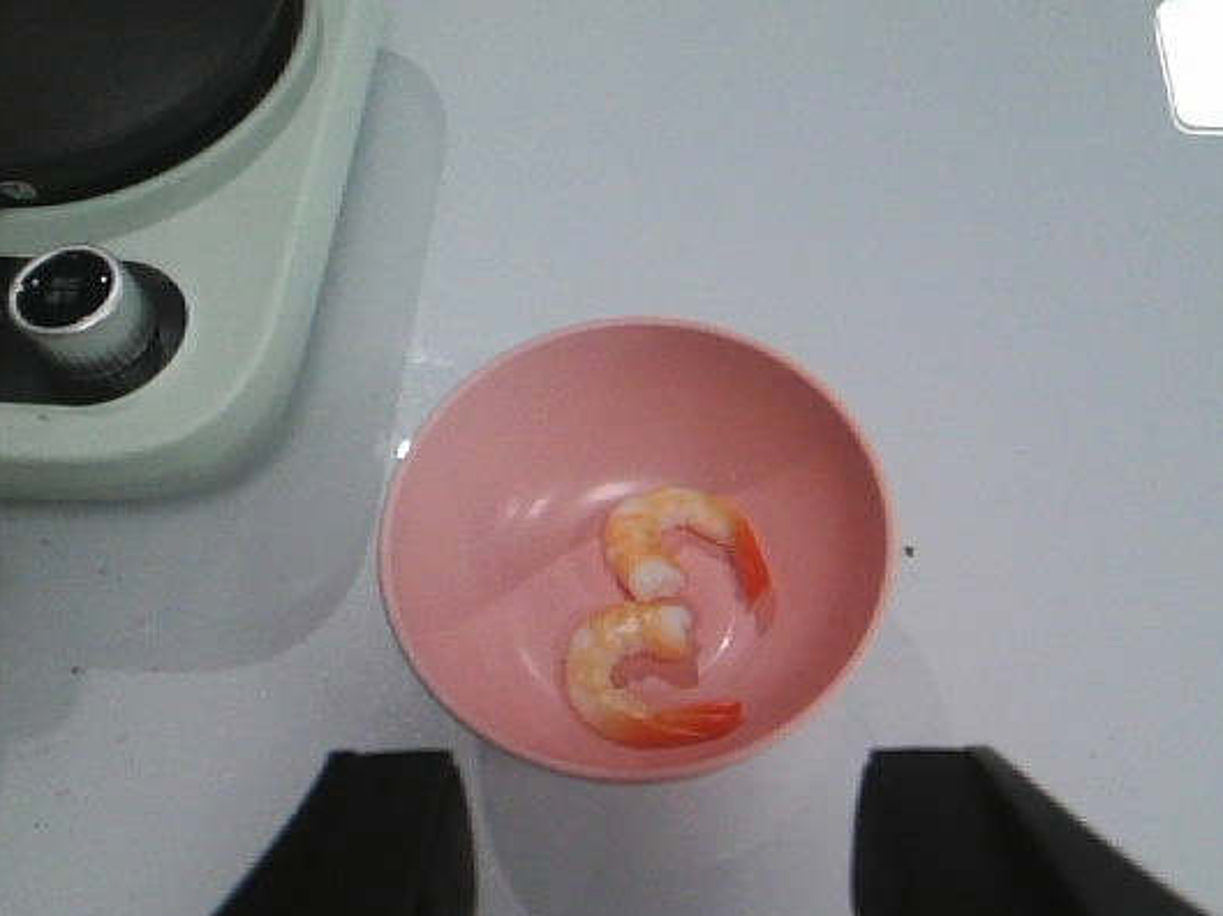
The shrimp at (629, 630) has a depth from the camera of 33.0 centimetres.
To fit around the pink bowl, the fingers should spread 13.2 centimetres.
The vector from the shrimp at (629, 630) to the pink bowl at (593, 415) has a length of 6.5 centimetres.
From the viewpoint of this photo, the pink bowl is 34.0 centimetres away.
